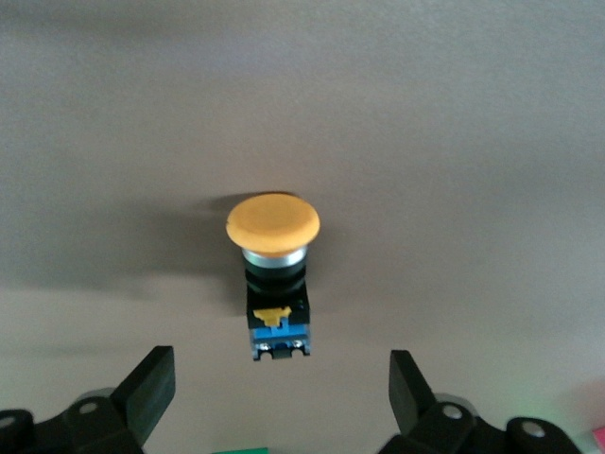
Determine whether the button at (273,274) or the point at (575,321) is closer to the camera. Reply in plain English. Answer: Between the button at (273,274) and the point at (575,321), the one that comes first in depth is the button at (273,274).
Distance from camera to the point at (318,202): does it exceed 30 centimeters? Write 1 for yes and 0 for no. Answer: 0
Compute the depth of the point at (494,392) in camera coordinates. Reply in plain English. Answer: The z-distance from the camera to the point at (494,392) is 29.9 centimeters.
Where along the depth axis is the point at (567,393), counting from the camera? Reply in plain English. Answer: The distance between the camera and the point at (567,393) comes out to 31.5 centimeters.
